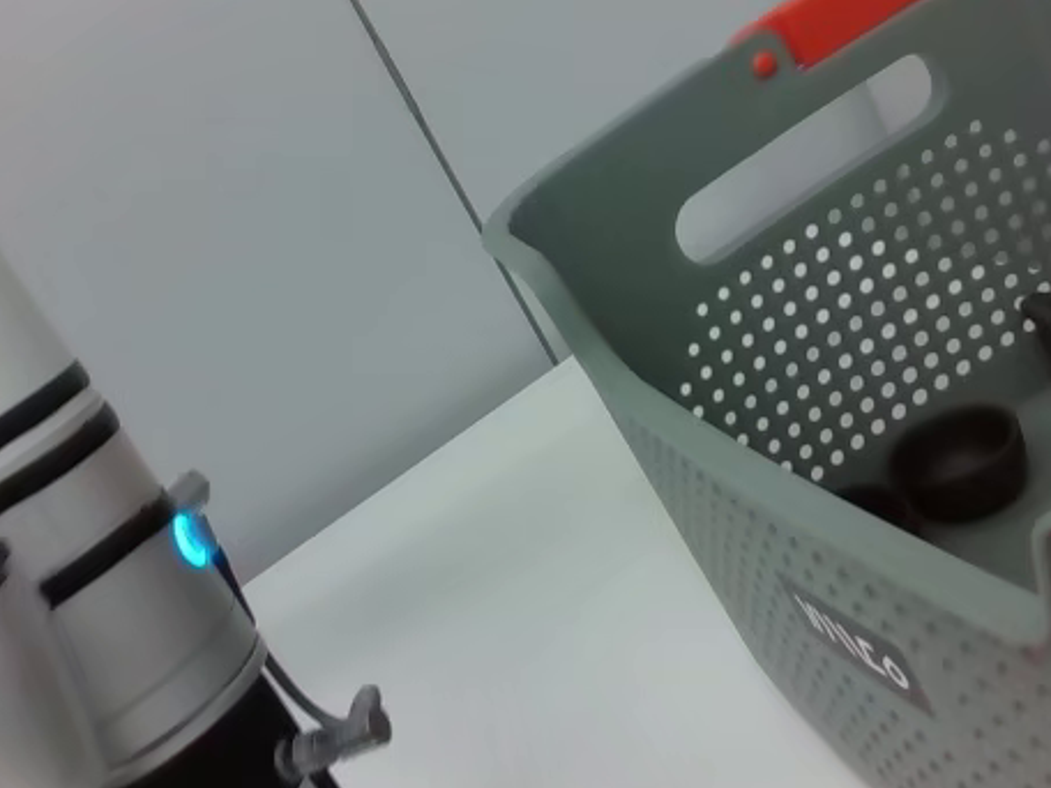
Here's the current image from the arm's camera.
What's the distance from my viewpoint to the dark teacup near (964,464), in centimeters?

51.0

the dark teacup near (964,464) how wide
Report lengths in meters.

0.048

